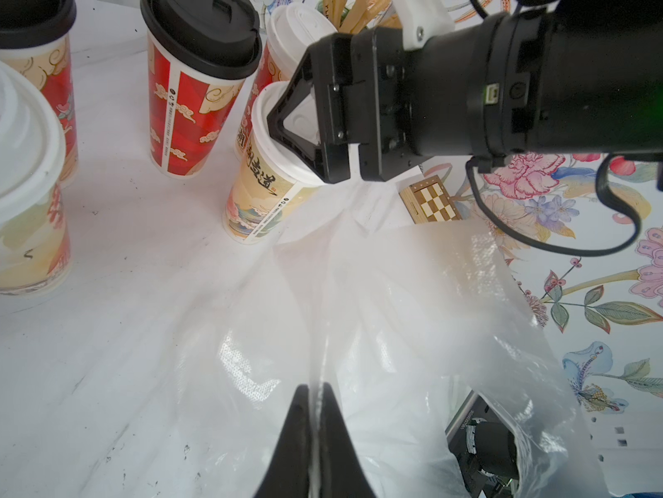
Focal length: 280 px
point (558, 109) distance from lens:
0.104 m
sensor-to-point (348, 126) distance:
0.143 m
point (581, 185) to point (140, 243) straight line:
0.713 m
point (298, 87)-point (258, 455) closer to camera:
point (298, 87)
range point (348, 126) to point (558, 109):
0.083 m
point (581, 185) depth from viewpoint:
0.537 m
